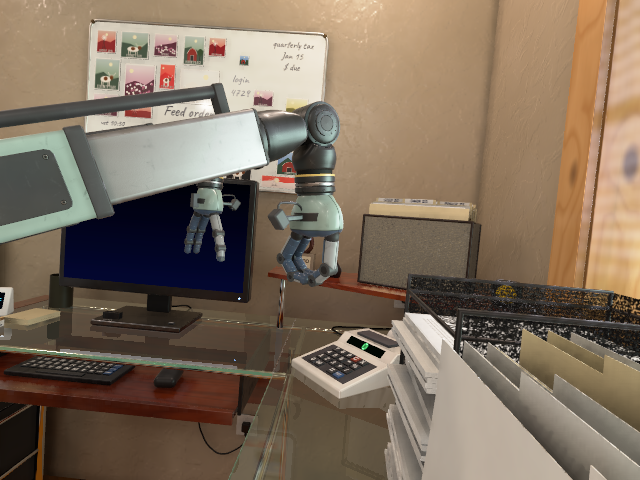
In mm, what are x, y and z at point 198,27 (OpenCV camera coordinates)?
(-456, -797, 1426)

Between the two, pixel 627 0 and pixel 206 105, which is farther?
pixel 206 105

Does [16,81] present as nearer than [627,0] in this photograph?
No

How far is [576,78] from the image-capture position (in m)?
0.845

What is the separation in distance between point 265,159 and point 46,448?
5.819 ft

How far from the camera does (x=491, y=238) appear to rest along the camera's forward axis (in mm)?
1278

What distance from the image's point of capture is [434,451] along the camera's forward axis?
313 mm

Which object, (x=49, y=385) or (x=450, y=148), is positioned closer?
(x=49, y=385)

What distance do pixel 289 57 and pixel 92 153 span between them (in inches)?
48.05

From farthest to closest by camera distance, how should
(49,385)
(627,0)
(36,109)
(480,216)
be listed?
(480,216) → (49,385) → (627,0) → (36,109)

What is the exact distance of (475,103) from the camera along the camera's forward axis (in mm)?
1409

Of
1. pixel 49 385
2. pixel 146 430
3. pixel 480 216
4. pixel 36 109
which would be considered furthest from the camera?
pixel 146 430

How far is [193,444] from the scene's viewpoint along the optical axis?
1519 mm

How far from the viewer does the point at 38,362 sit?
1083 millimetres

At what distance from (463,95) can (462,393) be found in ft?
4.524

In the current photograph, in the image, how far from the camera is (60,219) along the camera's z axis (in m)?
0.351

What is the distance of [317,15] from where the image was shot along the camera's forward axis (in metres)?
1.419

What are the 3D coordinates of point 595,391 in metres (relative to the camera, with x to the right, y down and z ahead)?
(0.167, 0.092, 0.231)

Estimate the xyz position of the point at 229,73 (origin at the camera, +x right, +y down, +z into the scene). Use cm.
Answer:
(-34.1, -62.6, 143.1)

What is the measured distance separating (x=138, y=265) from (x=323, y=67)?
3.153 feet

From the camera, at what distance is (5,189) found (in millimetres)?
325

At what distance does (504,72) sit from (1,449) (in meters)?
2.159

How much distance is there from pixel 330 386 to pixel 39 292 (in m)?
1.336
